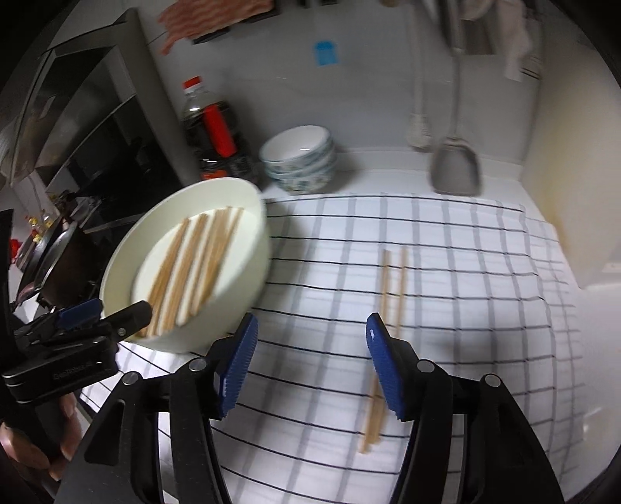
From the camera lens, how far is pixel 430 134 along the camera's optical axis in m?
0.341

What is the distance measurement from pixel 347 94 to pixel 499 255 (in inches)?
13.65

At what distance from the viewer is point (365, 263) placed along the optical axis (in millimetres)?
296

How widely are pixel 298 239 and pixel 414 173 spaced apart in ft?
0.856

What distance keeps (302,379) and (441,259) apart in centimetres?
22.1

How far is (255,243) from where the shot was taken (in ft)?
0.799

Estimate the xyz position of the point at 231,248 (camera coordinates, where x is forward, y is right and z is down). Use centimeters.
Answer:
(32.7, -11.4, -2.2)

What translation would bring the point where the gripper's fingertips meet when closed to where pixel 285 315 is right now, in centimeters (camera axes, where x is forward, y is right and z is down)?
(14.4, -3.2, 2.3)

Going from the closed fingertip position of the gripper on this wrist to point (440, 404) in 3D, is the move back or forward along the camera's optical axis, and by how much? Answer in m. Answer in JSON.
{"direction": "back", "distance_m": 0.073}

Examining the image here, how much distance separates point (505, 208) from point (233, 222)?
1.403 ft

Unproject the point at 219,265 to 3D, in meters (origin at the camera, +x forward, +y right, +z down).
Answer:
(0.311, -0.125, 0.002)

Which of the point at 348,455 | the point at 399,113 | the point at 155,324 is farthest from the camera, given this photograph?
the point at 399,113

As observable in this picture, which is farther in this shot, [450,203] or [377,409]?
[450,203]

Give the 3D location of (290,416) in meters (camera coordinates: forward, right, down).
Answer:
(0.200, -0.021, 0.150)

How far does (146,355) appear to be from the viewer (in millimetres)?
265

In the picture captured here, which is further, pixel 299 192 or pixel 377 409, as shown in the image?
pixel 299 192

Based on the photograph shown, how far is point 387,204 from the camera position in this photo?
1.073 feet

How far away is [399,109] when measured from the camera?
327mm

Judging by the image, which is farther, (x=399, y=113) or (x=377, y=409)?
(x=399, y=113)

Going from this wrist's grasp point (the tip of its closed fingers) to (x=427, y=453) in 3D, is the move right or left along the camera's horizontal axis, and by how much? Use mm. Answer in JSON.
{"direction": "right", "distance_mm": 28}

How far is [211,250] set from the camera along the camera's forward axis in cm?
33.2

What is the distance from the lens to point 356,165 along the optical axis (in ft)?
1.405

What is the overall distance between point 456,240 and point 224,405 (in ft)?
1.066

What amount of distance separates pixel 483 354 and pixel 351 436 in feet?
0.527

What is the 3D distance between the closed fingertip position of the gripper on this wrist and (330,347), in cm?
12.4

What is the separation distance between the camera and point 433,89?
0.276m

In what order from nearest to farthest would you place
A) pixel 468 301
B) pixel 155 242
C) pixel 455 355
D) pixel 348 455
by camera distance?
1. pixel 348 455
2. pixel 455 355
3. pixel 468 301
4. pixel 155 242
